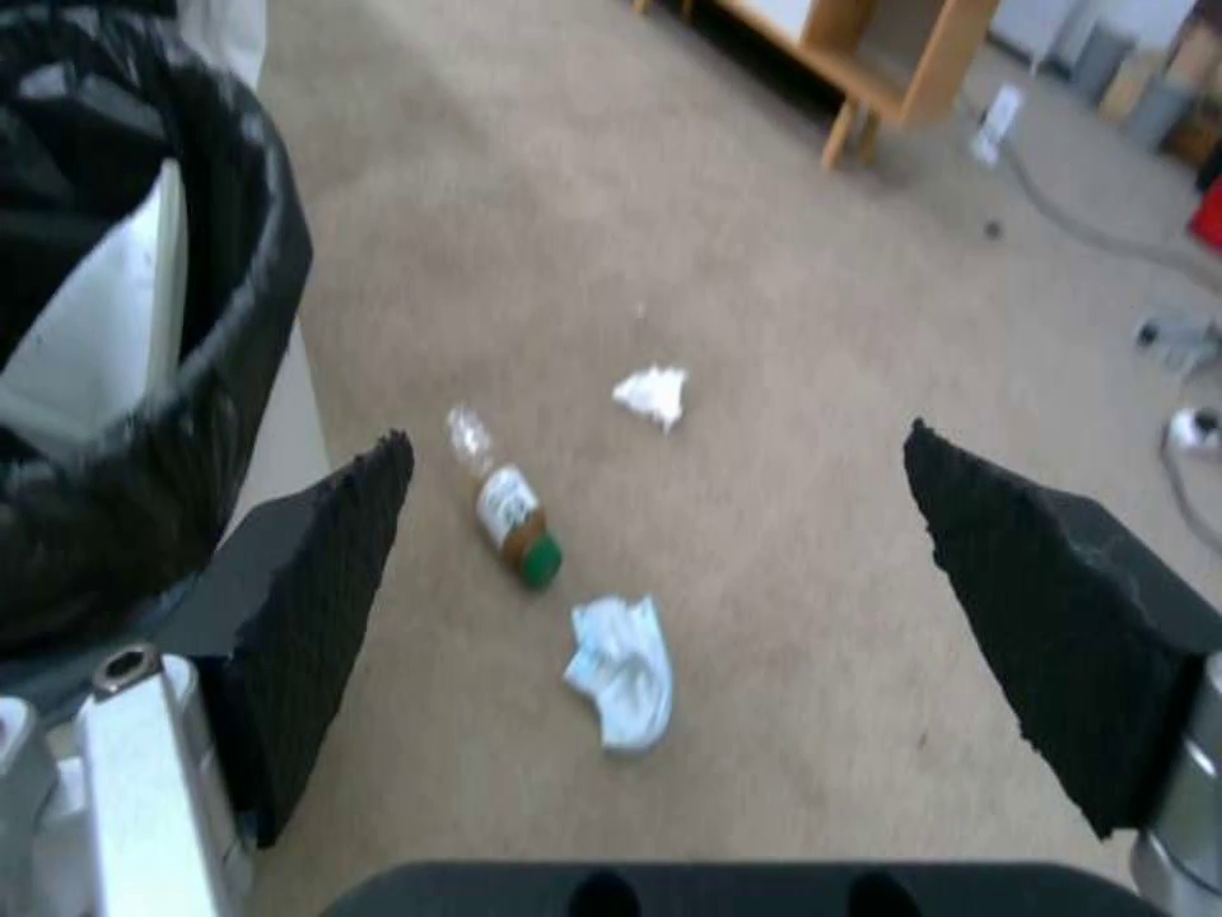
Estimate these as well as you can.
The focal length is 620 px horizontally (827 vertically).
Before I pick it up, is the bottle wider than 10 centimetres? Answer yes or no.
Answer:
no
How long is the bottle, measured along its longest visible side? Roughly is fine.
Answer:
It's about 20 centimetres long.
